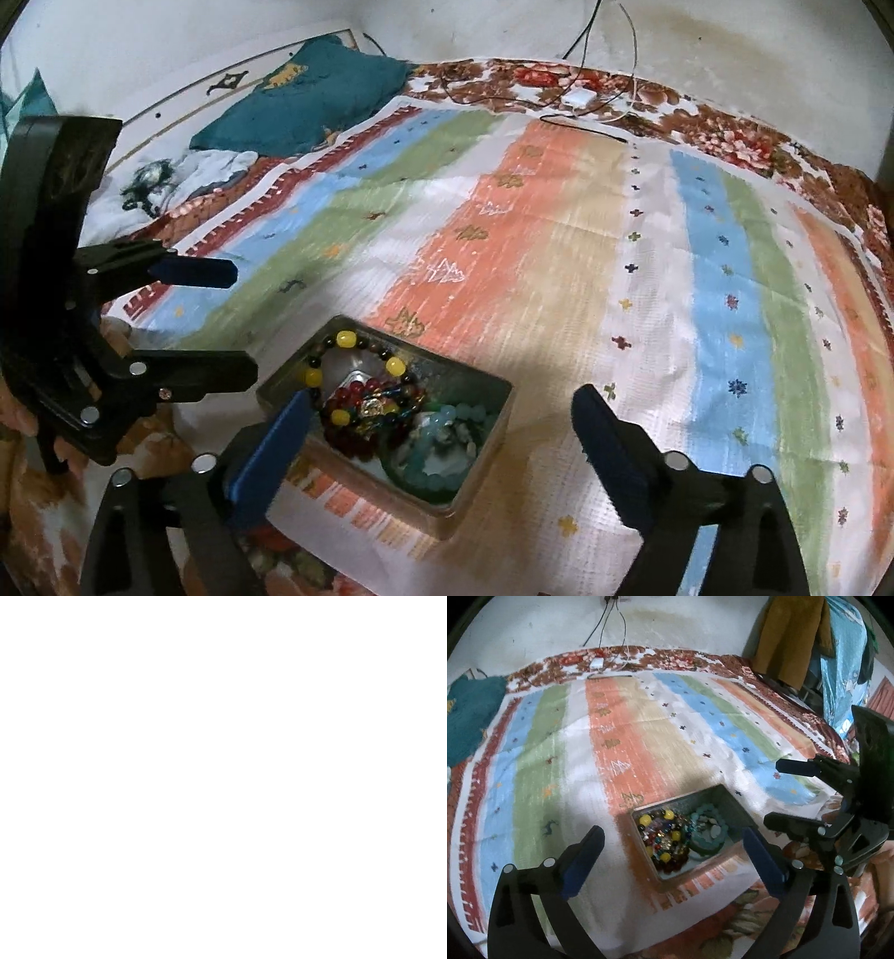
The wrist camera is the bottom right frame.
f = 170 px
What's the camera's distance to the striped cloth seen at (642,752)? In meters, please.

0.350

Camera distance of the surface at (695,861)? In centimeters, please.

22.4

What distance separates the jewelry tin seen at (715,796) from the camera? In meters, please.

0.258

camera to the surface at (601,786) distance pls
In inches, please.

10.9

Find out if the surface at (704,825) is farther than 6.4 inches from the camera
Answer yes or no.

Yes

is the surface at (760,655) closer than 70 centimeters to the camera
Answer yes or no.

No

